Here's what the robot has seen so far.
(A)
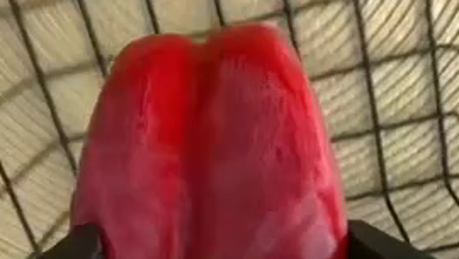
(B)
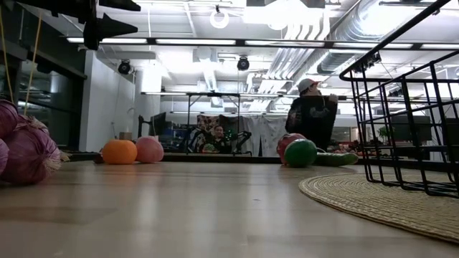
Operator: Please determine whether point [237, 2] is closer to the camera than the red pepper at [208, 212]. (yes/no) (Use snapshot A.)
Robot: no
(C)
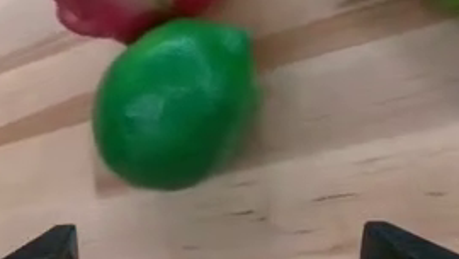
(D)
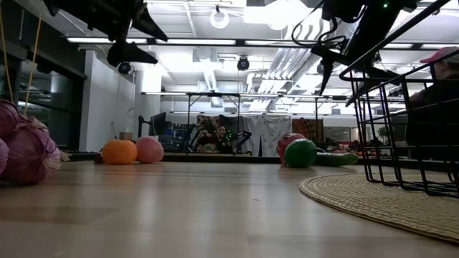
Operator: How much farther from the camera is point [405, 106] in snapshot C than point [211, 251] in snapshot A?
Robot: 5.9 inches
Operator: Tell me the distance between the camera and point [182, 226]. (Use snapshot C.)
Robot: 10.8 inches
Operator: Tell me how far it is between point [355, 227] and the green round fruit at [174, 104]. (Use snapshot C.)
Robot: 3.9 inches
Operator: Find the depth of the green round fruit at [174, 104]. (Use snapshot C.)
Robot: 8.6 inches
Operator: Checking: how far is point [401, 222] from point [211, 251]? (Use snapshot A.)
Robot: 7.0 inches
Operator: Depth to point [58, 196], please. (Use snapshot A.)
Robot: 9.6 inches
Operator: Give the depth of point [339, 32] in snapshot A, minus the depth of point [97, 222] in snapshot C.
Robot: -2.7 inches
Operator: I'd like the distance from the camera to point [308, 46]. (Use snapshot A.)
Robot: 8.9 inches
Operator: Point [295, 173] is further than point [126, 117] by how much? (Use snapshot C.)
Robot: 1.4 inches
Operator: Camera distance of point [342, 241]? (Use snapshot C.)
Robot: 9.8 inches
